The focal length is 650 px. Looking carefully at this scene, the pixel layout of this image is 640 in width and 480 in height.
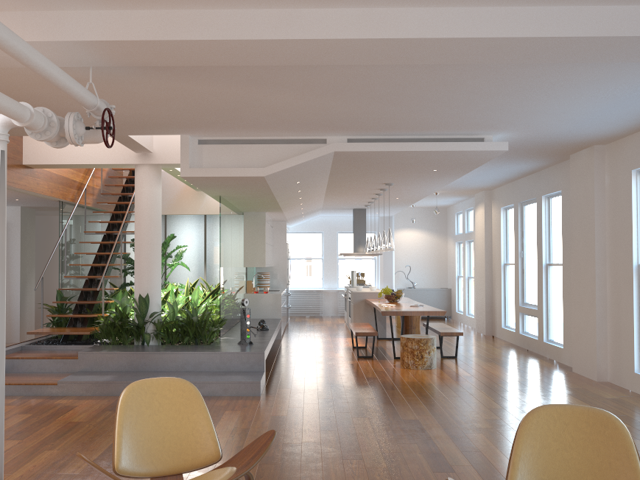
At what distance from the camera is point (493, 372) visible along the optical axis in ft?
26.8

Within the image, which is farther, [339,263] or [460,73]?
[339,263]

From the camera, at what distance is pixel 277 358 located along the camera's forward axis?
30.5 feet

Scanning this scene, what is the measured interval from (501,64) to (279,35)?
5.46 feet

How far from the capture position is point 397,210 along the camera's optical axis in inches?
583

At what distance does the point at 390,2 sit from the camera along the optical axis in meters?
3.63

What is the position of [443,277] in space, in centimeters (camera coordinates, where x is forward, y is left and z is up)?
(1621, -304, -94)

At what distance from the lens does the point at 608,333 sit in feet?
24.7

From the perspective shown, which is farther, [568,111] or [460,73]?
[568,111]

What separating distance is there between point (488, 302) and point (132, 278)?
6.69m

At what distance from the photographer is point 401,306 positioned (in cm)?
979

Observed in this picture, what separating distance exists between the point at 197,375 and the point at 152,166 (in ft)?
8.78

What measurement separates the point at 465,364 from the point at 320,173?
322 cm

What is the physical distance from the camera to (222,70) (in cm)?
454

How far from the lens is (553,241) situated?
9.53 meters

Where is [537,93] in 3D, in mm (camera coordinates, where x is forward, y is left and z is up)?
(5278, -1734, 1163)

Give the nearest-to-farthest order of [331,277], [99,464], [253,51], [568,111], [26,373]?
[253,51] → [99,464] → [568,111] → [26,373] → [331,277]

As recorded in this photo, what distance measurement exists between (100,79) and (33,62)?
1490 millimetres

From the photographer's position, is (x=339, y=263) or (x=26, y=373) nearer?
(x=26, y=373)

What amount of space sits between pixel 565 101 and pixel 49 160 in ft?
19.2

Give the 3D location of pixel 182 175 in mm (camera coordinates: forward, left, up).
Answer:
(6796, 1442, 674)

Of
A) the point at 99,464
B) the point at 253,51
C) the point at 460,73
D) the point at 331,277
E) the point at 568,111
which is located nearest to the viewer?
the point at 253,51

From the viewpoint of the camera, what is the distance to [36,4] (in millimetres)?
3569
